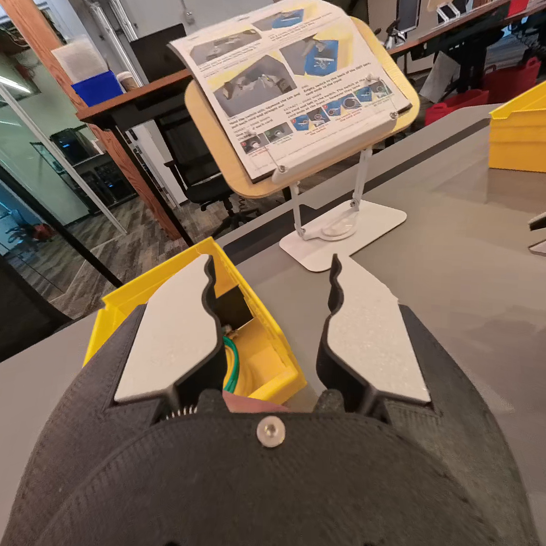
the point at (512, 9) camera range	200.6 cm.
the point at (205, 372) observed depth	6.8 cm.
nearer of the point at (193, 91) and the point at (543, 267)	The point at (543, 267).
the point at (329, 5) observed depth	40.8 cm.
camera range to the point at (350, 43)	38.4 cm.
